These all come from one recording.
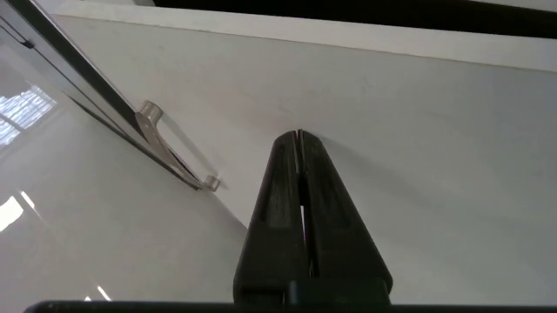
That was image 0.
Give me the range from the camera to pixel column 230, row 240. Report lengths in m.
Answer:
approximately 0.860 metres
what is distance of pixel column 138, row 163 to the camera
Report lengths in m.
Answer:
approximately 1.101 metres
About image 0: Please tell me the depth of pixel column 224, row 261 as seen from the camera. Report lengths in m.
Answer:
approximately 0.832 metres
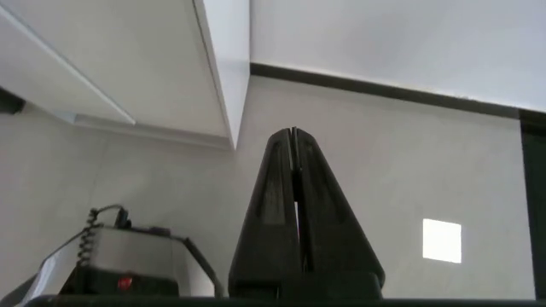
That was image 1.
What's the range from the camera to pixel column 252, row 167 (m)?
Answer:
approximately 0.868 metres
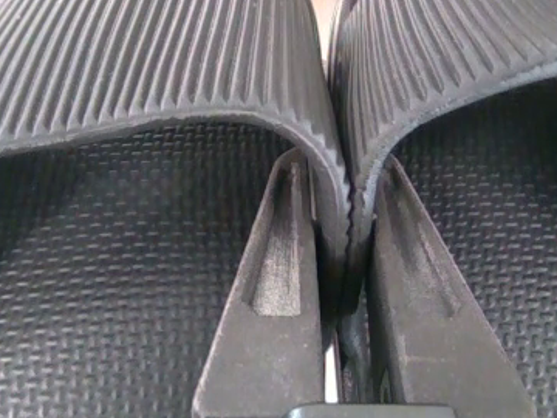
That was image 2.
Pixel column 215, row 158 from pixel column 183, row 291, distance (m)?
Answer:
approximately 0.036 metres
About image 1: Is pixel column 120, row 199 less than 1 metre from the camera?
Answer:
yep
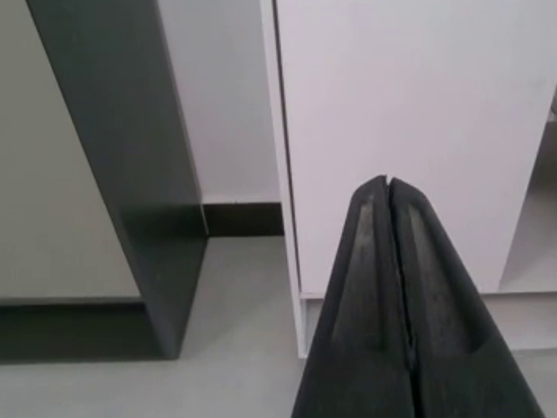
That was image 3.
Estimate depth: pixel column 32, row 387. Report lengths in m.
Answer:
approximately 0.727 metres
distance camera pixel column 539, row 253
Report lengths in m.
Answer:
approximately 0.636 metres
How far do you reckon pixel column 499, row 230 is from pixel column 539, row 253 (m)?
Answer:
approximately 0.154 metres
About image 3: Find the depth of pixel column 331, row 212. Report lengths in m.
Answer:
approximately 0.528 metres
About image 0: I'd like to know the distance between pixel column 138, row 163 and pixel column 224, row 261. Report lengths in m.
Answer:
approximately 0.547 metres
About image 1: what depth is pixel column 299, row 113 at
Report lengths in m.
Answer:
approximately 0.899 metres
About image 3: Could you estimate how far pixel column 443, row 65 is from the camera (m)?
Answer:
approximately 0.417 metres
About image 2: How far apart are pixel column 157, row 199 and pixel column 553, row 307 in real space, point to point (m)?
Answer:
approximately 0.106 metres
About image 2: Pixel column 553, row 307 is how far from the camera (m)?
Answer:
approximately 0.124 metres
